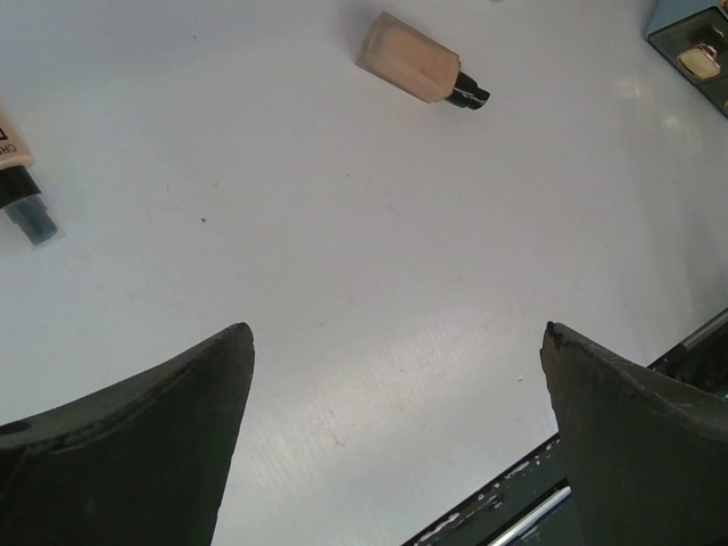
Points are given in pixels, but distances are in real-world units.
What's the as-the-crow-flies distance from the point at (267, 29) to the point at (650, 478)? 34.7 cm
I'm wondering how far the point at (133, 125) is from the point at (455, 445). 33.9 cm
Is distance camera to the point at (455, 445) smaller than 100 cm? Yes
